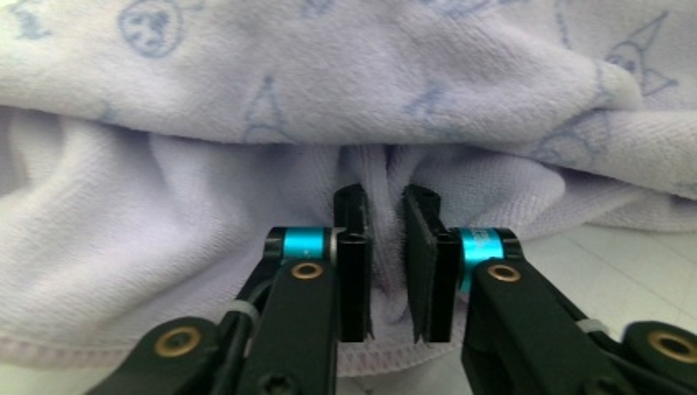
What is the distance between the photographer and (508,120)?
3.23 inches

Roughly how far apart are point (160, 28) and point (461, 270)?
87 millimetres

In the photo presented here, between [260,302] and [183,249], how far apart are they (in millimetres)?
31

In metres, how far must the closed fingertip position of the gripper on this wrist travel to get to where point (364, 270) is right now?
0.038

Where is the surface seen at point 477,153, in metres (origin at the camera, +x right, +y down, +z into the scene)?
(0.036, -0.012, 0.098)

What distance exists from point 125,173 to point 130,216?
0.039 feet

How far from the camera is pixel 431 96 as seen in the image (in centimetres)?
8.2

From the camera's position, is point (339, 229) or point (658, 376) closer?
point (658, 376)

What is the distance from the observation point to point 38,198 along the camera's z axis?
86mm

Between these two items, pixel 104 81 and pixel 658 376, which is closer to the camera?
pixel 658 376

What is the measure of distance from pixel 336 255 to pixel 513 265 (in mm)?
35

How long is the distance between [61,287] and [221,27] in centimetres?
6.9

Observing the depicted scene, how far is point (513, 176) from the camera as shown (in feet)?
0.313

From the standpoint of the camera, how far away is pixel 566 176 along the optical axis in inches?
4.17

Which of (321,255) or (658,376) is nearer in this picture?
(658,376)

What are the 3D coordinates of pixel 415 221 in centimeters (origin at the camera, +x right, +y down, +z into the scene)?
(1.7, 0.6, 8.7)

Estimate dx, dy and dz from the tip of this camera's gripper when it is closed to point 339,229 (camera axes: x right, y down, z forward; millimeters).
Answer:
(-12, 1, -32)

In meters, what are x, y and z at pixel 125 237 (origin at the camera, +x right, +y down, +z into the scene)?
(-0.055, 0.010, 0.088)

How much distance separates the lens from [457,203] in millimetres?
100

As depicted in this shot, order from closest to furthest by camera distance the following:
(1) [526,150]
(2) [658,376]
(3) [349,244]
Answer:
(2) [658,376]
(3) [349,244]
(1) [526,150]

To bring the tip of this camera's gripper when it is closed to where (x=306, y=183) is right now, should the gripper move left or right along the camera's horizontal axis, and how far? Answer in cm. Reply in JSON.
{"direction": "left", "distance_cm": 2.2}

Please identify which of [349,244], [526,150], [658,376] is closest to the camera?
[658,376]

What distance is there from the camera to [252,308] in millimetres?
63

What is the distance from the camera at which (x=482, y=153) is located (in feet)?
0.321

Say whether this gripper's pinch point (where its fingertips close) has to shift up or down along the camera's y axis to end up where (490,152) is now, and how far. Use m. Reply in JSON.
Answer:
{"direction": "up", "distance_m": 0.019}

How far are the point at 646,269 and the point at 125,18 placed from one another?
0.541 feet

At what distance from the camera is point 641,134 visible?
9.1cm
